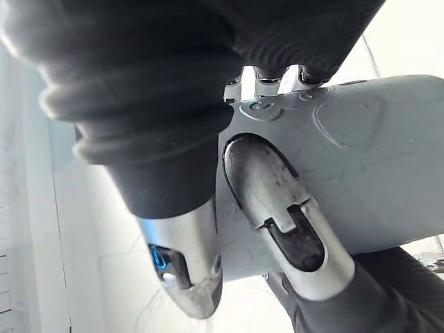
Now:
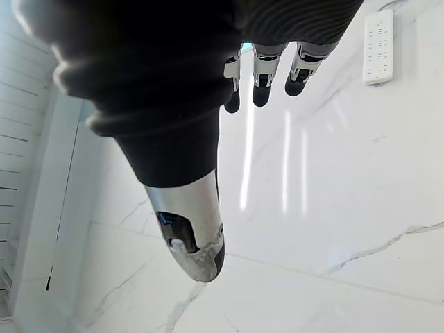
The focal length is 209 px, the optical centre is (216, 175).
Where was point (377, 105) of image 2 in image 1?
hidden
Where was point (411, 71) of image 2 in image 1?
hidden
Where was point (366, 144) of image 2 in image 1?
hidden
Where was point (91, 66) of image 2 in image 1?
on the gripper
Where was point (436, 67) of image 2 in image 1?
hidden
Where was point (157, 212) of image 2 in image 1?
on the gripper
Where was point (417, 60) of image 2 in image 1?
hidden
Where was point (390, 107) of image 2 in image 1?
hidden
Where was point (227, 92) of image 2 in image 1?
on the gripper
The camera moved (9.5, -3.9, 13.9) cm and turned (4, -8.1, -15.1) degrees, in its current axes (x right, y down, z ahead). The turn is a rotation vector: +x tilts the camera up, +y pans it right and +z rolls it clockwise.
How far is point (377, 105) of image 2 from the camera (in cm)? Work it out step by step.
In image 1: hidden, so can't triangulate
Depth ≈ 61.0 cm
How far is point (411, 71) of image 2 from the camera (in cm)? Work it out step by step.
In image 1: hidden, so can't triangulate
Depth ≈ 57.3 cm
